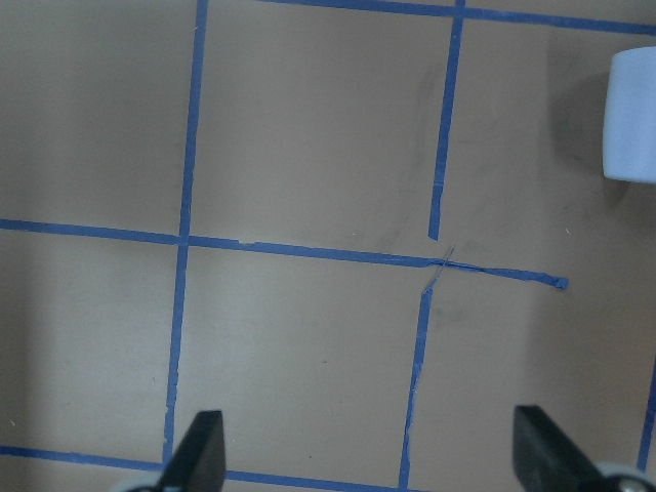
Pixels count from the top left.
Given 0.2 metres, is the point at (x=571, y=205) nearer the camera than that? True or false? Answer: false
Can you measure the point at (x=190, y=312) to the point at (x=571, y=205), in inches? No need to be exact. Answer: 15 inches
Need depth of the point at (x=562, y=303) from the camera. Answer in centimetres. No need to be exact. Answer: 46 centimetres
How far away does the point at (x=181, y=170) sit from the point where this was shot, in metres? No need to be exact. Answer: 0.46 metres
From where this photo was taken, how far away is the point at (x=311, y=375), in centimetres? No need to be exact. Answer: 48 centimetres
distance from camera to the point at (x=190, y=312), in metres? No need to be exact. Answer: 0.48 metres
